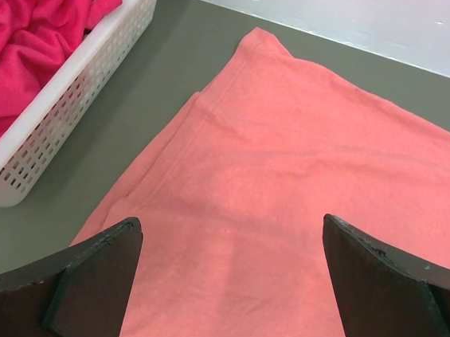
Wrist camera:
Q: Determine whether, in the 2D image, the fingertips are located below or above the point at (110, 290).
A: Above.
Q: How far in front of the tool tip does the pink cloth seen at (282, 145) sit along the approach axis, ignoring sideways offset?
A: Roughly 171 millimeters.
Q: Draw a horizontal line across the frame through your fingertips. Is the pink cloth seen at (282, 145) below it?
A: No.
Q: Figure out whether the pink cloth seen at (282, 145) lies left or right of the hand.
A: Right.
